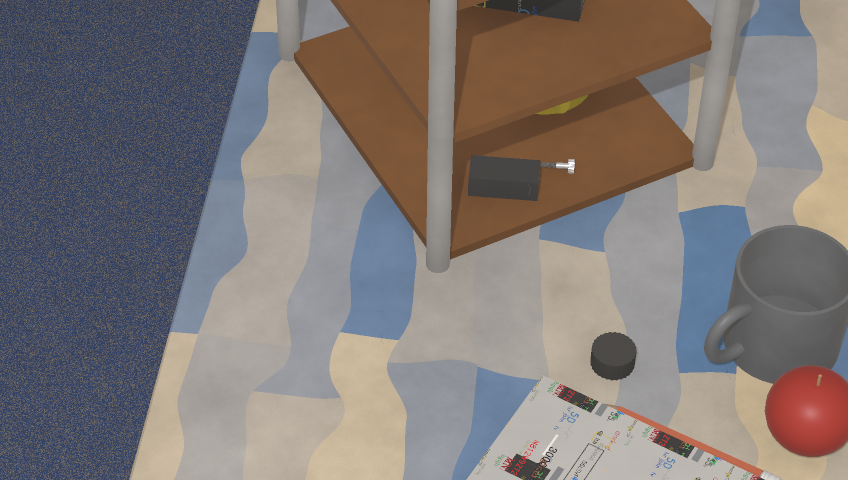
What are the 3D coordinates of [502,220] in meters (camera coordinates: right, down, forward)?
(0.064, -0.016, 1.627)

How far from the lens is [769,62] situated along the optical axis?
69.79 inches

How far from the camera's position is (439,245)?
1576mm

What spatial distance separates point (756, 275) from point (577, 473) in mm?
241

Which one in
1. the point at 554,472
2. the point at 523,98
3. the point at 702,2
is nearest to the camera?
the point at 554,472

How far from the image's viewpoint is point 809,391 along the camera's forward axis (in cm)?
144.3

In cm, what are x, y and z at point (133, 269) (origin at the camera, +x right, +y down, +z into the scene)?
(-36.8, 3.7, 253.8)

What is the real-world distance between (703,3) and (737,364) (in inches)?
16.73

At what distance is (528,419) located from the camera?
1.460m

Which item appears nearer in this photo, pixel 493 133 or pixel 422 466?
pixel 422 466

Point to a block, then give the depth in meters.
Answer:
(504, 178), 1.630 meters

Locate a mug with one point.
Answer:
(790, 284)

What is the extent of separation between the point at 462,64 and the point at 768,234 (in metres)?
0.270

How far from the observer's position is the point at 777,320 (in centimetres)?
147.5

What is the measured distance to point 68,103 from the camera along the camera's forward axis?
2.743m

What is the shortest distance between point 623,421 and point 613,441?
20 millimetres

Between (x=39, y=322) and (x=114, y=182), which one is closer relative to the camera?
(x=39, y=322)

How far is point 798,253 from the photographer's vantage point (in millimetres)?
1543

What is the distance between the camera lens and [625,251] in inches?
63.68
